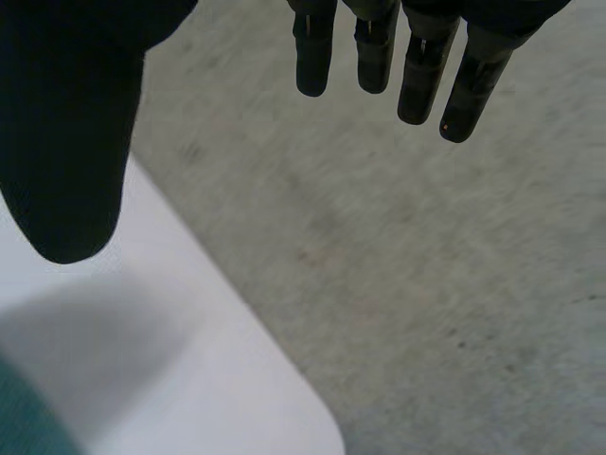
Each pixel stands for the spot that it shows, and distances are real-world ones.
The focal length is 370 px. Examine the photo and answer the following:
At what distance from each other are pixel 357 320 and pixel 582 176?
0.34 metres

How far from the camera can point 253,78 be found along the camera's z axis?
48.7cm

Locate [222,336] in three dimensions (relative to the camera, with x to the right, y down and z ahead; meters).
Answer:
(-0.087, 0.126, 0.418)

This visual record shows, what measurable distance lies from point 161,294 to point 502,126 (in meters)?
0.45

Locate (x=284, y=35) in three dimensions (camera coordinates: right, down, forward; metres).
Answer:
(-0.019, -0.243, 0.478)

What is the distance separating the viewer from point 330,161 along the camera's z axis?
49.3 centimetres

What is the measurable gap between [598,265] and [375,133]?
340 millimetres

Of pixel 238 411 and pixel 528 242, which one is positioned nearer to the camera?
pixel 238 411

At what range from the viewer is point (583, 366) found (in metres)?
0.50

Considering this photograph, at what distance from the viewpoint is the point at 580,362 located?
1.639ft

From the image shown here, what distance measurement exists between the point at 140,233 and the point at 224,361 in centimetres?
16.9

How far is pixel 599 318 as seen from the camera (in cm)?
49.1

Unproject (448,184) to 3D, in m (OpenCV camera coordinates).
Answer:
(0.193, -0.052, 0.484)

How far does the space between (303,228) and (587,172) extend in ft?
1.21

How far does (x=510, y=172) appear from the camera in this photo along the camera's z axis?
47.7 centimetres

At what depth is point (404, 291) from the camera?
0.51m

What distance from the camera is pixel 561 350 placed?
0.50m

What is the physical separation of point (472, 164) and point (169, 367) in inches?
16.62

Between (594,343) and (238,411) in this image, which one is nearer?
(238,411)

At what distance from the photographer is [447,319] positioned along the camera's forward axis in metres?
0.51
